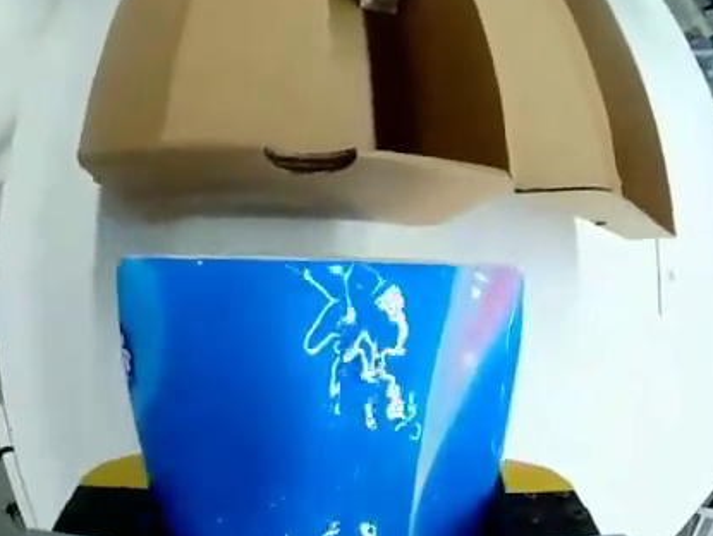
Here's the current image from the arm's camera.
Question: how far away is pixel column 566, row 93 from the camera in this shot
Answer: approx. 0.168 meters

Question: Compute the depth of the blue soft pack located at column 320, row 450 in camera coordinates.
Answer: approx. 0.060 meters

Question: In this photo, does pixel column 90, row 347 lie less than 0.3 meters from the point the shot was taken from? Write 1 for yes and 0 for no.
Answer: 1

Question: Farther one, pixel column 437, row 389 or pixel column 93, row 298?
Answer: pixel column 93, row 298

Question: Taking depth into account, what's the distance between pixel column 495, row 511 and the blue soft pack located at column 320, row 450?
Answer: approx. 0.049 meters

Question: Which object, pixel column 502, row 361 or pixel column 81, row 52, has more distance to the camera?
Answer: pixel column 81, row 52

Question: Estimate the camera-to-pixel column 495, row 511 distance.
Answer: approx. 0.069 meters

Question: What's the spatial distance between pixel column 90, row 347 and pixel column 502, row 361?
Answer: approx. 0.199 meters

